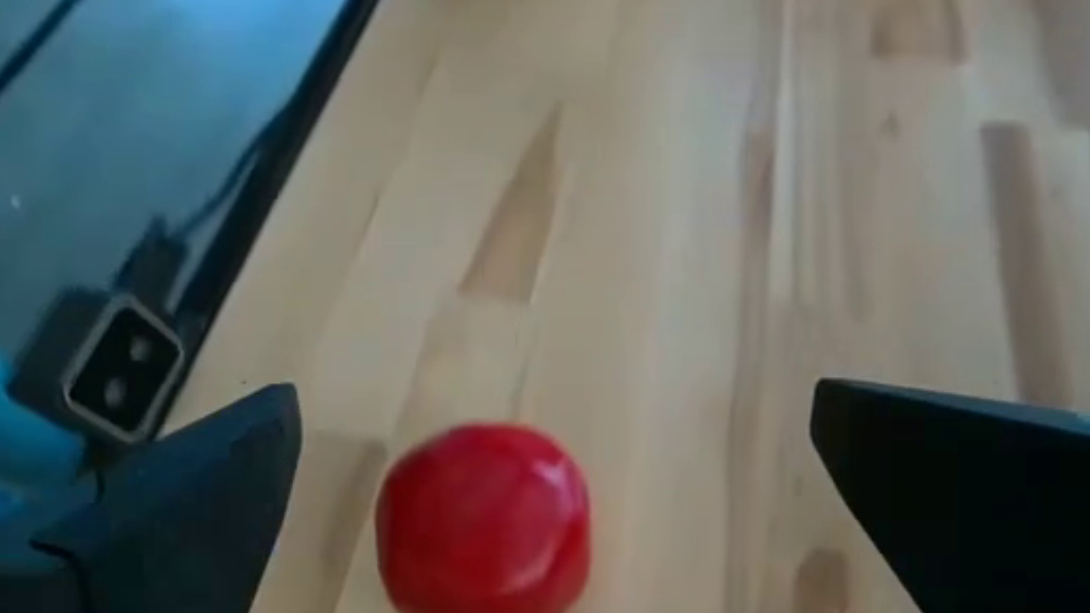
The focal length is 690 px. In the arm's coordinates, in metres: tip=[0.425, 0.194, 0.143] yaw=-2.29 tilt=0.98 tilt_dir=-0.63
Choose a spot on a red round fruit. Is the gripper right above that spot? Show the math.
Red round fruit: pixel (480, 510)
Spot straight below the gripper: (578, 566)
Gap right in the image ≈ -0.025 m
Gap up in the image ≈ 0.012 m
Image right, in the arm's axes = (cos(yaw), sin(yaw)) = (cos(-2.29), sin(-2.29)) = (-0.659, -0.752)
Image up, in the arm's axes = (-sin(yaw), cos(yaw)) = (0.752, -0.659)
Move = gap right * image right + gap up * image up = -0.025 * (-0.659, -0.752) + 0.012 * (0.752, -0.659) = (0.025, 0.011) m
New position = tip + move = (0.425, 0.194) + (0.025, 0.011) = (0.450, 0.205) m
Length of the move = sqrt(0.025^2 + 0.011^2) = 0.027 m
Lined up (within 0.02 m)? 0.027 >= 0.02, so no
